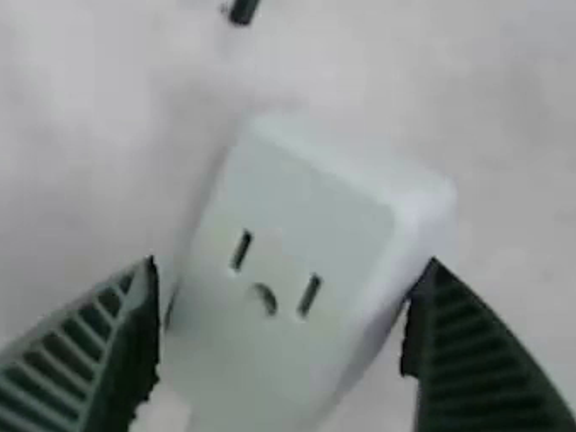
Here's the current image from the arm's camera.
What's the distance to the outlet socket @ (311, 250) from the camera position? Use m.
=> 0.113 meters.
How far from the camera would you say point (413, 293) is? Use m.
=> 0.120 meters.
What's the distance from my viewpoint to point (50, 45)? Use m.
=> 0.121 meters.
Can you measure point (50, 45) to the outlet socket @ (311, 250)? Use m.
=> 0.054 meters.
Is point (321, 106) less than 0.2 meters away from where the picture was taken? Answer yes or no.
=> Yes.
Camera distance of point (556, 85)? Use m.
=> 0.129 meters.
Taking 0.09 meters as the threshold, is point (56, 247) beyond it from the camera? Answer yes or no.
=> Yes.
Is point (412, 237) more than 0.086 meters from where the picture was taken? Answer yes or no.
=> Yes.
